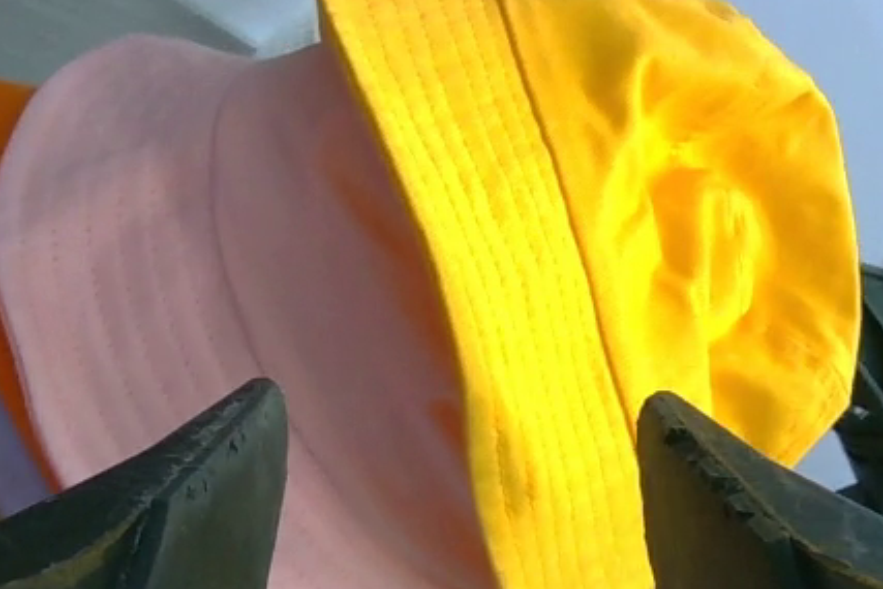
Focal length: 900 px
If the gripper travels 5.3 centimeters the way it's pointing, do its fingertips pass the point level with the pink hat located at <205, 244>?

Nope.

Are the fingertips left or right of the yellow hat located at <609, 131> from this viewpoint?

Left.

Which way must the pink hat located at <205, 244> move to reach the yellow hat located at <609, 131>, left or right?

Right.

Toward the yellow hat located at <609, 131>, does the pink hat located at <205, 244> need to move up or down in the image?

Up.

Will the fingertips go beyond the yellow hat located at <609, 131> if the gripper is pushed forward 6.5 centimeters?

Nope.

